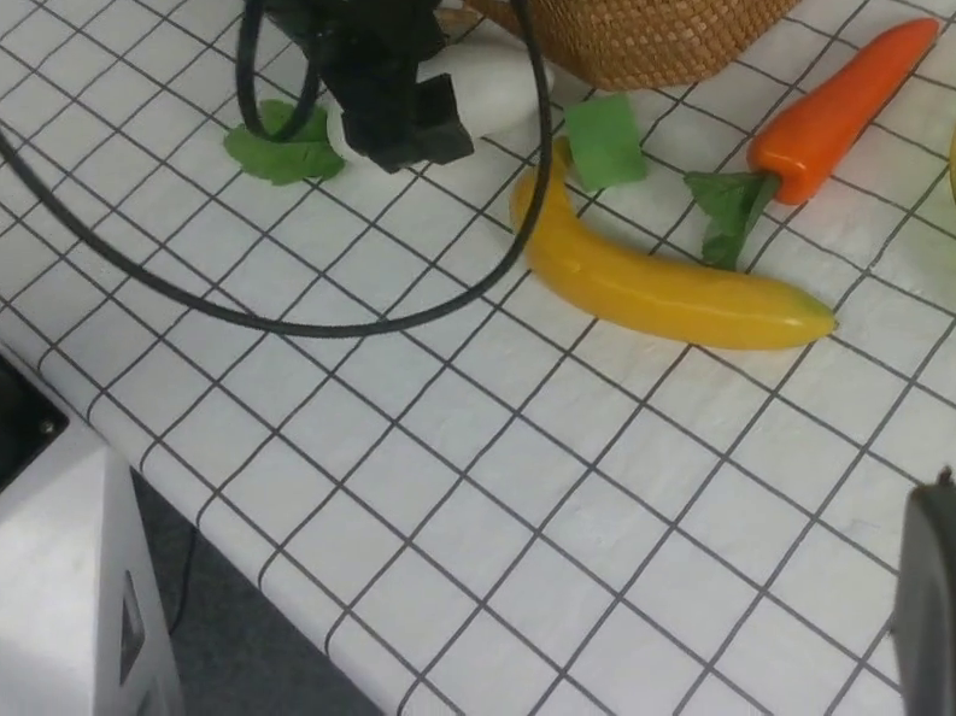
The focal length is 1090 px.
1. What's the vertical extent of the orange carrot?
about 3.5 centimetres
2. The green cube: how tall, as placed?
about 3.3 centimetres
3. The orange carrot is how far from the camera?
about 53.7 centimetres
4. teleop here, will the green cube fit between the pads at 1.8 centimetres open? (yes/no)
no
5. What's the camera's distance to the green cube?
about 56.5 centimetres
